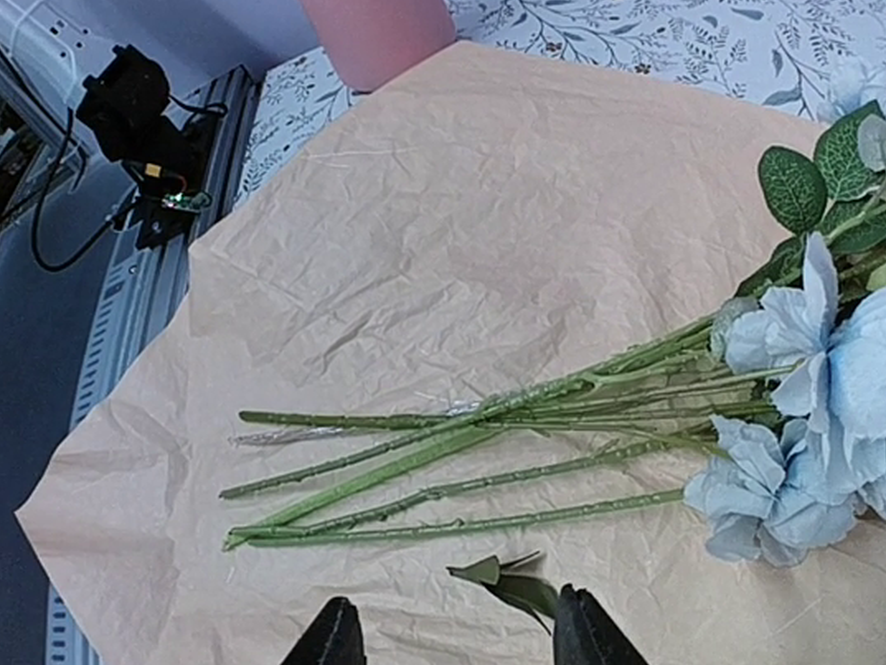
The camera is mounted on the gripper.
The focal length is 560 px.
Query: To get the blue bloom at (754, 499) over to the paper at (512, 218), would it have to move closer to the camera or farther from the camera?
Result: Farther.
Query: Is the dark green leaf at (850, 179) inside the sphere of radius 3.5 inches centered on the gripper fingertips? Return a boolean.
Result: False
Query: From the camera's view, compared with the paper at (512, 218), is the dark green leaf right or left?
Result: Right.
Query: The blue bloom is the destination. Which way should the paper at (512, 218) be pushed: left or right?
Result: Right.
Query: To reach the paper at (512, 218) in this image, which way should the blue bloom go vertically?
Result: Up.
